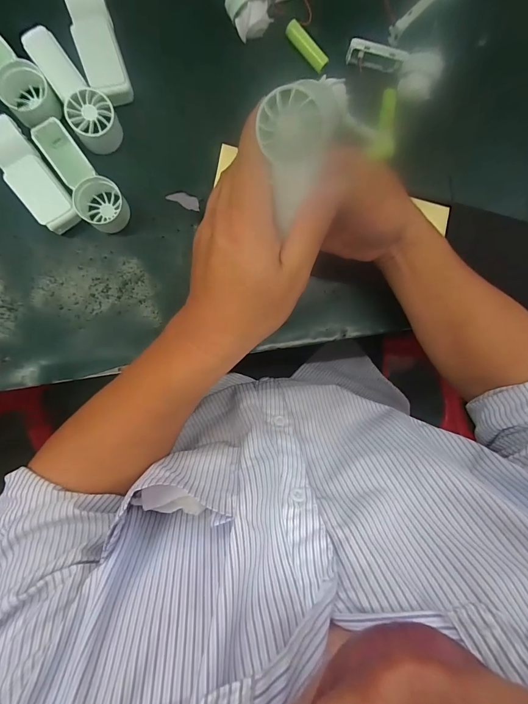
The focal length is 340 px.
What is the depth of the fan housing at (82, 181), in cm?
30.6
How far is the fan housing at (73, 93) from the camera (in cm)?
30.1
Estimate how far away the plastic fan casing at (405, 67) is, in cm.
33.9
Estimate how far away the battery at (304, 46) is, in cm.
33.1
